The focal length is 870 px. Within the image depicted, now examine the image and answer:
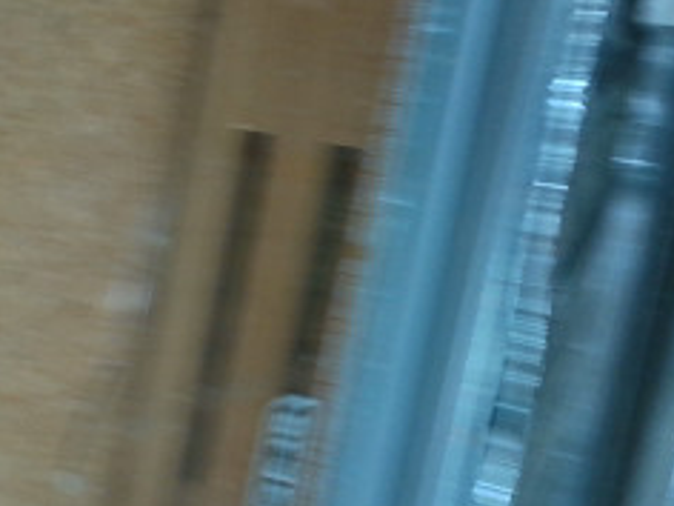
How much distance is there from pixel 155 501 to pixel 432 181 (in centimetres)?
10.9

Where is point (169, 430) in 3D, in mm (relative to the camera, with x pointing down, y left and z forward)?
(44, 42, 218)

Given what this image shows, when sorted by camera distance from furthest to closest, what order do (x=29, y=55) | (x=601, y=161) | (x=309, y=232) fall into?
(x=601, y=161)
(x=309, y=232)
(x=29, y=55)

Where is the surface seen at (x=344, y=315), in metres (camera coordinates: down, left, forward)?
(0.013, -0.001, 0.176)

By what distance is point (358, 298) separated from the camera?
0.176 meters

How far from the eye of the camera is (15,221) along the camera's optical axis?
0.178 metres

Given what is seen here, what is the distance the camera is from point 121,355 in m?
0.213

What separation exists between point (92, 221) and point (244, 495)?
7.4 cm

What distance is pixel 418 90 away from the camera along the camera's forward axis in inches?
6.77

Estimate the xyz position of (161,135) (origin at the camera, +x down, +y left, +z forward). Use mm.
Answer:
(-28, 41, 205)

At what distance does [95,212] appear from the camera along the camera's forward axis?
7.65 inches

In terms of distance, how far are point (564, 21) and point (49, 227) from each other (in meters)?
0.115

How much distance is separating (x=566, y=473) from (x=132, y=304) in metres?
0.162

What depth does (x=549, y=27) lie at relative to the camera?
0.588 ft

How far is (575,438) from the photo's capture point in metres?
0.292

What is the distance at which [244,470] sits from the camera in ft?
0.689

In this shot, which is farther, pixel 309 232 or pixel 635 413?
pixel 635 413

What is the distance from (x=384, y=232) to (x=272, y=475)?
6.8 cm

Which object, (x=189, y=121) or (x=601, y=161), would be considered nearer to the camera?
(x=189, y=121)

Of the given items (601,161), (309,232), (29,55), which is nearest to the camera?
(29,55)

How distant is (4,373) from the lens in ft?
0.609

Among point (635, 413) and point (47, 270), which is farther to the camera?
point (635, 413)

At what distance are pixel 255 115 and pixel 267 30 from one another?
0.065 ft
